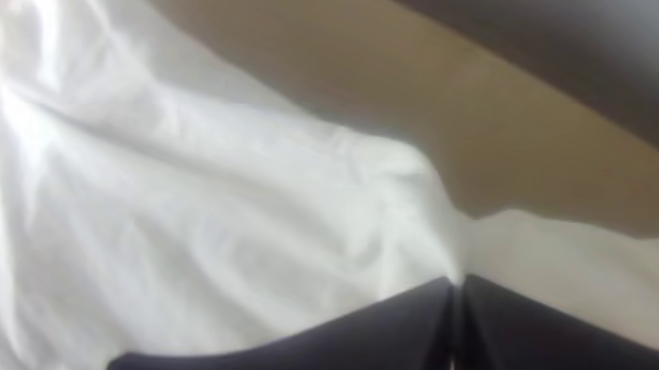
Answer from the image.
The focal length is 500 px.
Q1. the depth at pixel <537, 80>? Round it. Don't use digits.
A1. thirty-one centimetres

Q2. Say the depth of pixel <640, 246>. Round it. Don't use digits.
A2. twenty-three centimetres

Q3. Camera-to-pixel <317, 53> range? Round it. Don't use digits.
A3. thirty-five centimetres

